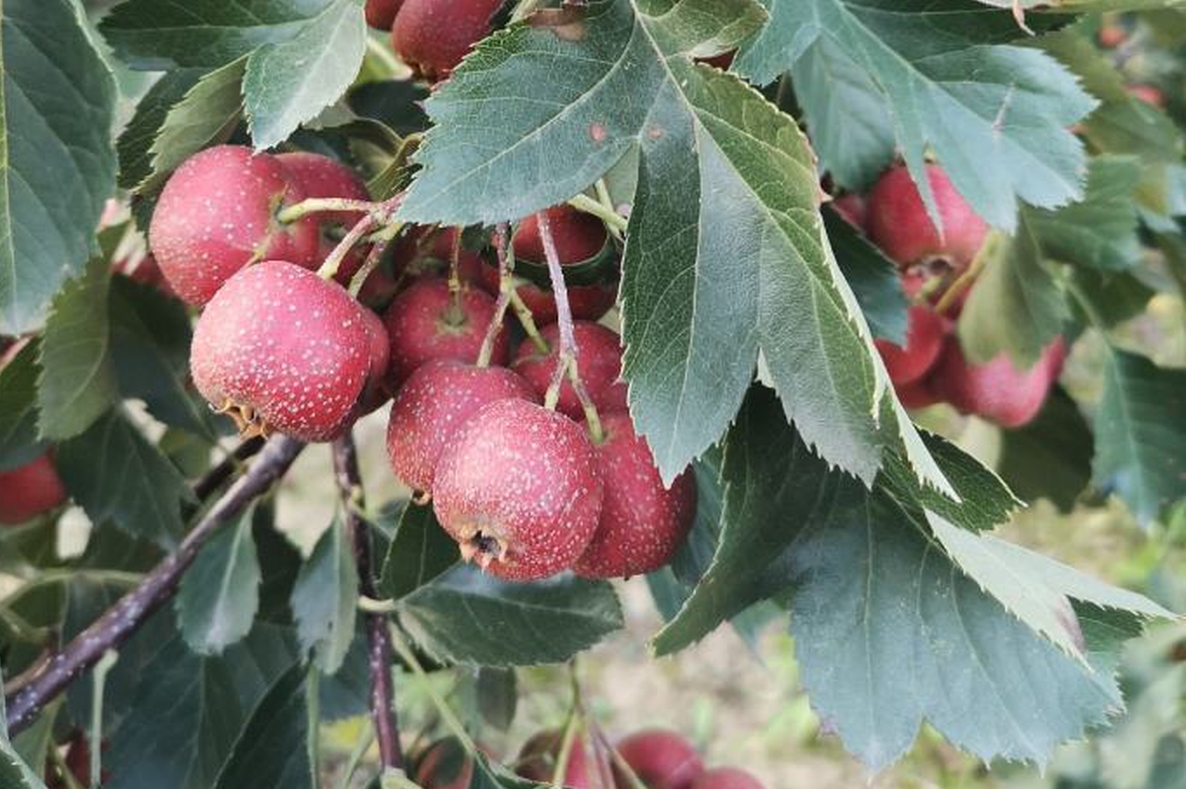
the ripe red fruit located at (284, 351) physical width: 2 cm
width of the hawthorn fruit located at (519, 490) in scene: 2 cm
